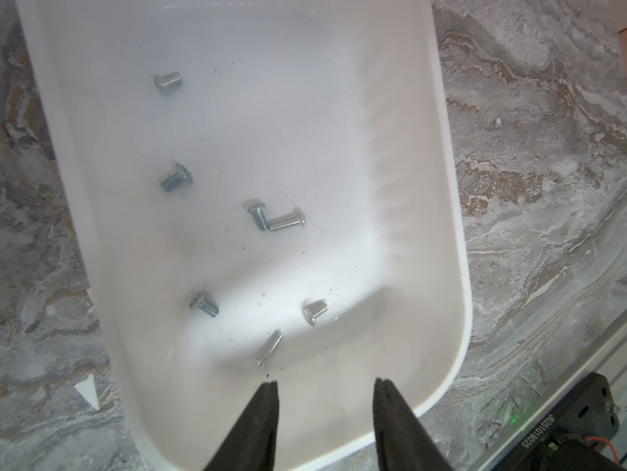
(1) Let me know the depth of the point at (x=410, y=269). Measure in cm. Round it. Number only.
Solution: 17
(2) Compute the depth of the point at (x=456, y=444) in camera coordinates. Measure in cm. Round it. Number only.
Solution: 22
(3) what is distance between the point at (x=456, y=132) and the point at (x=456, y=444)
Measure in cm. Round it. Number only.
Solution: 25
